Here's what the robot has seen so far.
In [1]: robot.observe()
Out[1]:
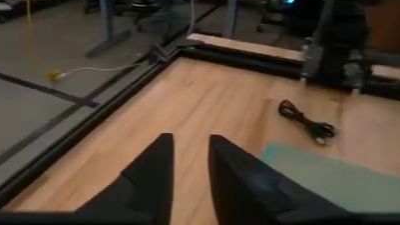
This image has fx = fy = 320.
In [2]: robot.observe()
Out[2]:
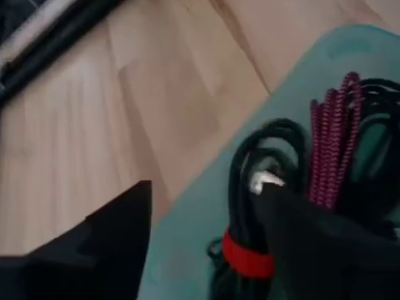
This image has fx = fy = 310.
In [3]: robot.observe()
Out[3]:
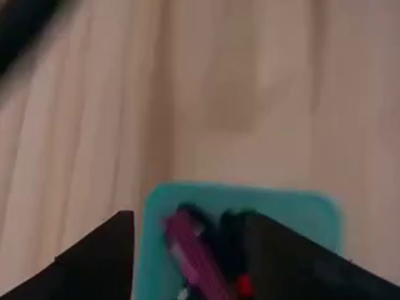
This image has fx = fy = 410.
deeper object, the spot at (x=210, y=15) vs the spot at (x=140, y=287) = The spot at (x=210, y=15).
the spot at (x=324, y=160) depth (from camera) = 33.0 cm.
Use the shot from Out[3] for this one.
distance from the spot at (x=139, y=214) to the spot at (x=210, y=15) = 18.4 cm.
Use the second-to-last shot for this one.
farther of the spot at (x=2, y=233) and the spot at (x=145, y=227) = The spot at (x=2, y=233).
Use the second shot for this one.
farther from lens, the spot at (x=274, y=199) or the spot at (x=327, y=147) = The spot at (x=327, y=147).
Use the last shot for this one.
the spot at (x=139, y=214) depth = 32.4 cm.
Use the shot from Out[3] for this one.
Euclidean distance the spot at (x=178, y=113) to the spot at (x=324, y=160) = 12.4 cm.
